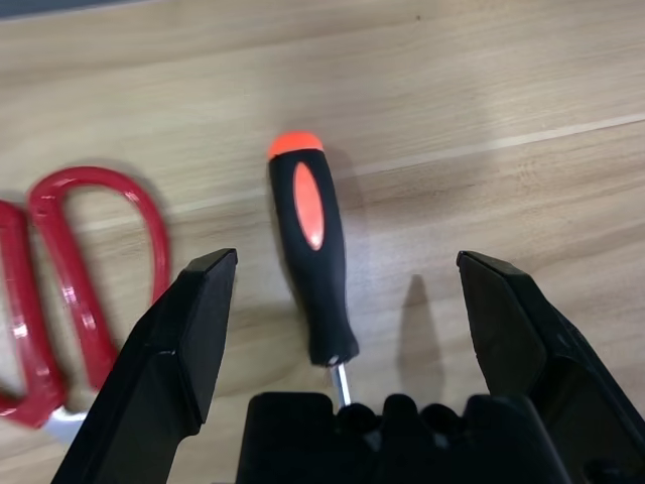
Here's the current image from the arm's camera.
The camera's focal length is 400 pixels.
Prompt: Along the viewing direction, how far away is point (215, 61), in mm? Digits only.
Response: 174

Prompt: What's the distance between point (631, 135) and point (215, 61), in mm? Digits only.
Response: 186

Prompt: How far is point (562, 233) away from point (218, 190), in mm? Digits only.
Response: 143

